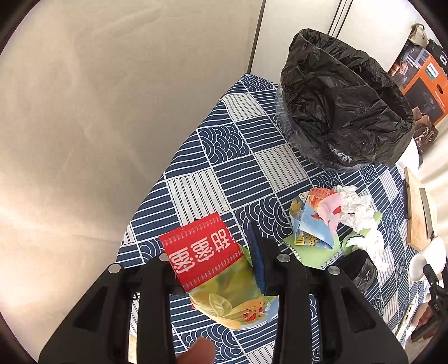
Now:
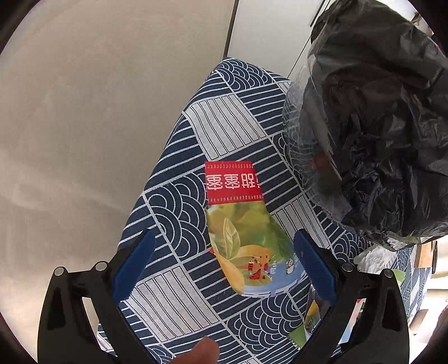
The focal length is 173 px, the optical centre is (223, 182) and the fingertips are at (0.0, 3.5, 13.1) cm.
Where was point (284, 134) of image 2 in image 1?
[276, 113]
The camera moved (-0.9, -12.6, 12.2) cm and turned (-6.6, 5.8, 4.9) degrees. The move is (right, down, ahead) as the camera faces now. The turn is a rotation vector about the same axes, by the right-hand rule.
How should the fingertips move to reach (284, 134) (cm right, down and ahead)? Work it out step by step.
Same point in image 1: (276, 113)
Lens distortion: too large to triangulate
Depth ≈ 18.4 cm
Right of the camera ≈ 7.0 cm
Down from the camera ≈ -5.5 cm
Offset = (right, down, depth) - fingertips = (7.0, -5.5, 18.4) - (0.0, 3.5, 13.1) = (7.0, -9.0, 5.3) cm
If I closed now, would that point be between the fingertips? no
